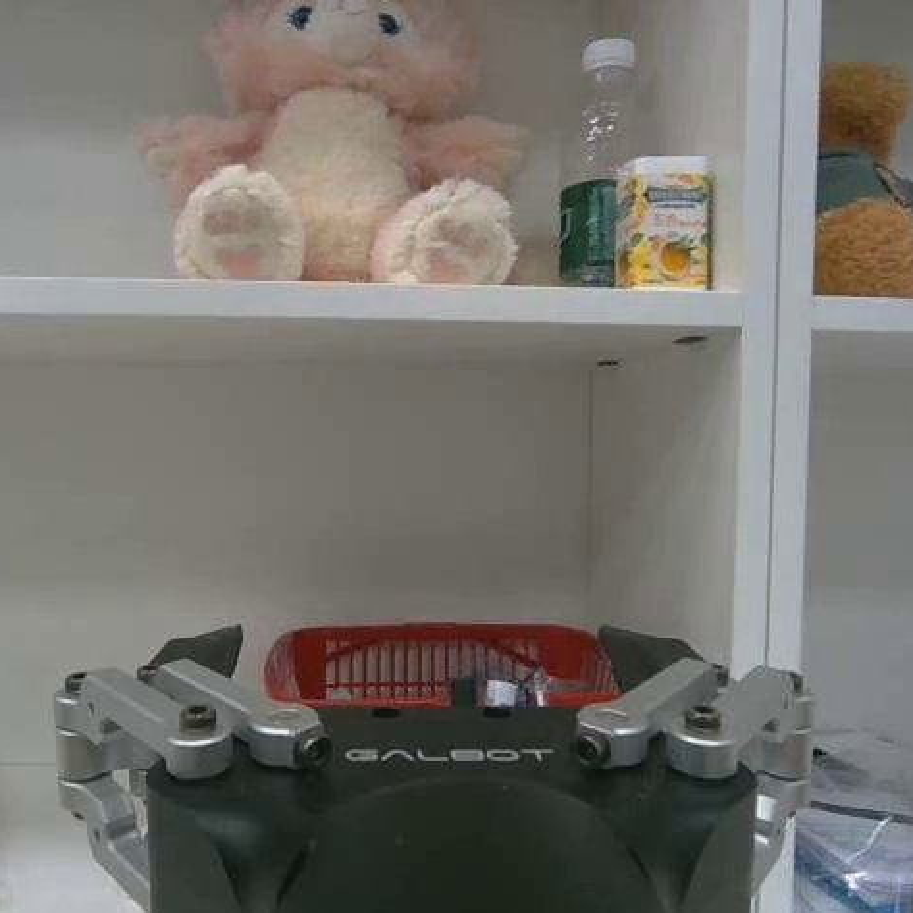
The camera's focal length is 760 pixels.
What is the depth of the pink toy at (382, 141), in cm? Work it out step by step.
Physical size ≈ 24.1 cm
Edges: (145, 141), (522, 141)
Size in pixels = 522 - 145 = 377 px
Distance from the camera = focal length · physical size / size in pixels = 760 · 24.1 / 377 = 48.6 cm
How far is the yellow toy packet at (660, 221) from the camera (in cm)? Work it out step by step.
Physical size ≈ 4.8 cm
Edges: (620, 221), (710, 223)
Size in pixels = √((710 - 620)² + (223 - 221)²) = 90 px
Distance from the camera = focal length · physical size / size in pixels = 760 · 4.8 / 90 = 40.5 cm
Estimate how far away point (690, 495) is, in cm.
44.5
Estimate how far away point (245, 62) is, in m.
0.502
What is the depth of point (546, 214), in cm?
60.3
